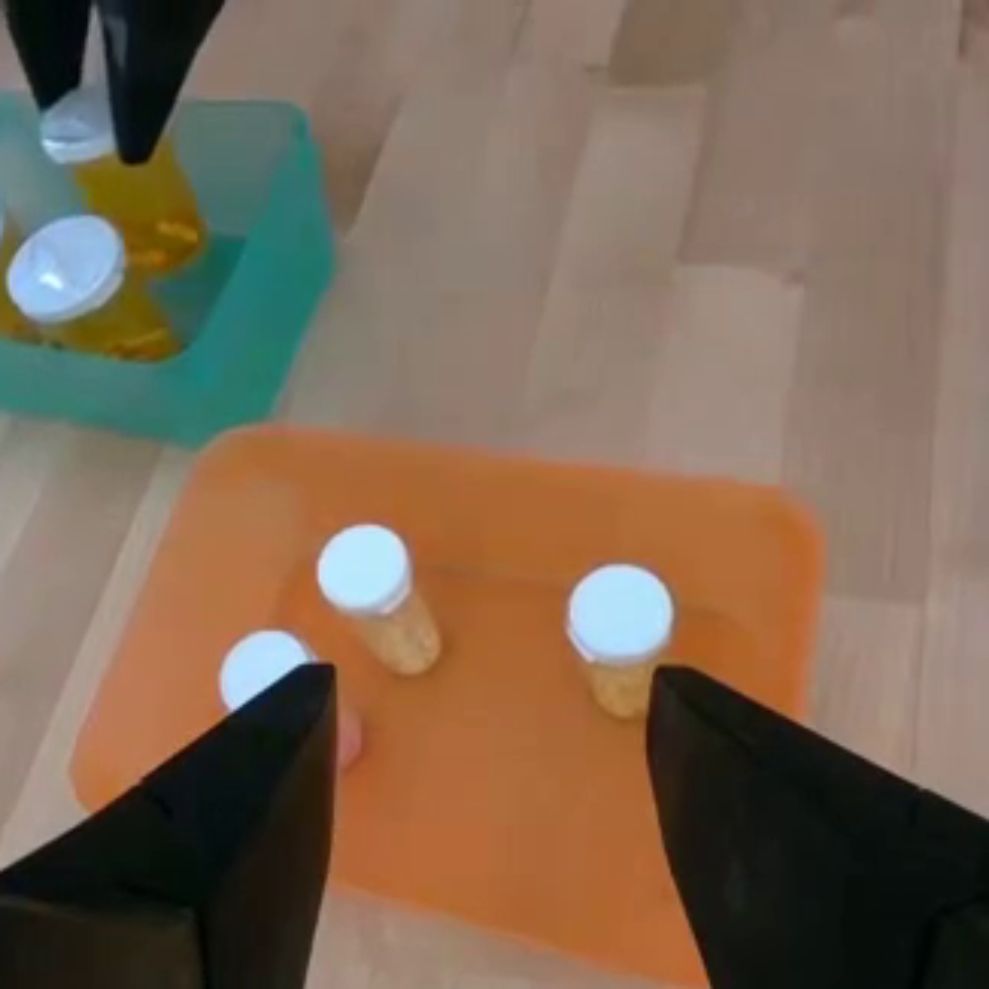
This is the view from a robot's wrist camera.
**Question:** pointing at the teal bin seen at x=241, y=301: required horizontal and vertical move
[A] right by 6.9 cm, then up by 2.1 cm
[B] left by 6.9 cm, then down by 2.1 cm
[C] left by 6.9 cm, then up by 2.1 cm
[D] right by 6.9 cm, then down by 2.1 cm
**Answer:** C

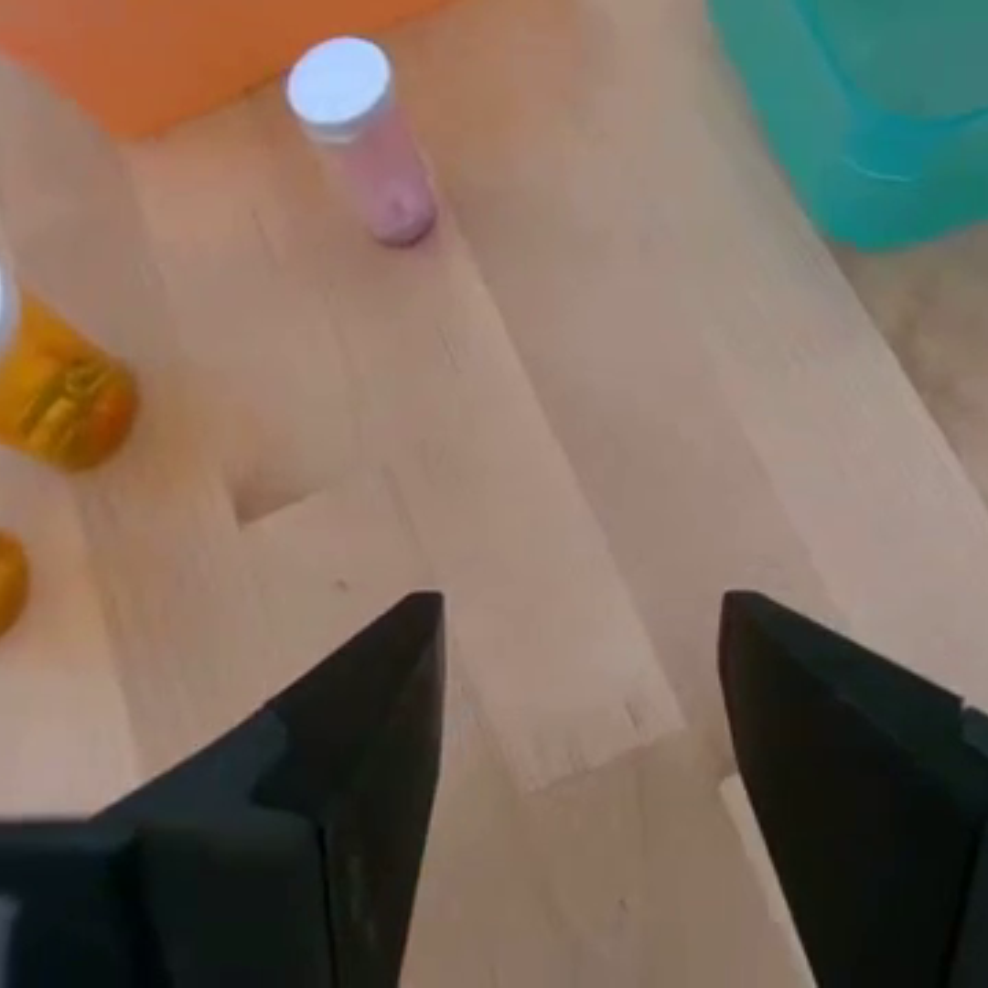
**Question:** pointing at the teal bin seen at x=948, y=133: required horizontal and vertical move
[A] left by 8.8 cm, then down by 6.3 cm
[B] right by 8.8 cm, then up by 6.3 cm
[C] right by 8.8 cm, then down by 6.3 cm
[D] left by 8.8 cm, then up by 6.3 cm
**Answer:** B

